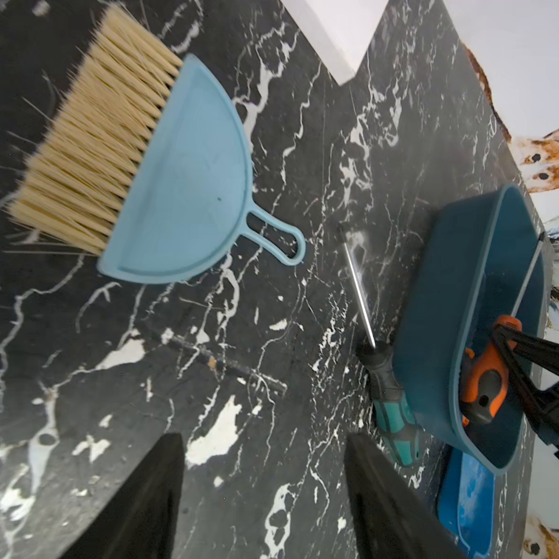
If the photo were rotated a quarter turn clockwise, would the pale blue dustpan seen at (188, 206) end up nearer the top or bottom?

Top.

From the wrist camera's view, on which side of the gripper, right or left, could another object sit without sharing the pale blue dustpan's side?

Right.

